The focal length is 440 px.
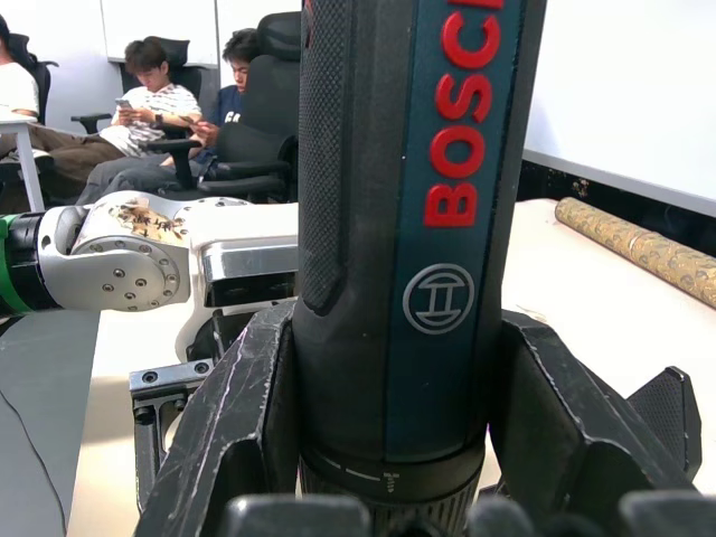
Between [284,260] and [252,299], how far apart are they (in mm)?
20

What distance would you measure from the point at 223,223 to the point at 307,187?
103mm

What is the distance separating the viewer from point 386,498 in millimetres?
75

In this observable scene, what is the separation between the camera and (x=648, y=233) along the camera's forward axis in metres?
0.570

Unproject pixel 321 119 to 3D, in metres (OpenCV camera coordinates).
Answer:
(-0.005, -0.021, 0.061)

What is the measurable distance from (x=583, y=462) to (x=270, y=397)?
43 millimetres

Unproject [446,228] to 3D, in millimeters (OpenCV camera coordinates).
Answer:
(13, -5, 62)

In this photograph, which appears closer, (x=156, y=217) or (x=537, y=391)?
(x=537, y=391)

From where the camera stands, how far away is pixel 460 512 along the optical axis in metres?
0.081

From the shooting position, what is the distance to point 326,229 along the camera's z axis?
0.211ft

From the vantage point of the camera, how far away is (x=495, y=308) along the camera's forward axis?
0.071 m

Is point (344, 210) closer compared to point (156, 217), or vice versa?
point (344, 210)

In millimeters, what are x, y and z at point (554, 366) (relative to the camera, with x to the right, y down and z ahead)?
(30, 16, 66)

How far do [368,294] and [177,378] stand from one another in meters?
0.142

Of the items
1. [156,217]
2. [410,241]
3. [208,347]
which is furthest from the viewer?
[156,217]

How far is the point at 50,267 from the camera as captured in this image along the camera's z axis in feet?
0.756

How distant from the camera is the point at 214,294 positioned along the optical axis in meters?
0.154

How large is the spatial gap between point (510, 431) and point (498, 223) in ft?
0.120

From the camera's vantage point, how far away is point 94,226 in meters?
0.235

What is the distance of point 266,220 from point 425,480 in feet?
0.377

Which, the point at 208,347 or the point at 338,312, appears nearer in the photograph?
the point at 338,312

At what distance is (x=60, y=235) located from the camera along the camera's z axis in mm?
234

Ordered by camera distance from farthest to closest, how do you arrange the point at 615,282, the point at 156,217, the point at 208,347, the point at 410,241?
the point at 615,282, the point at 156,217, the point at 208,347, the point at 410,241
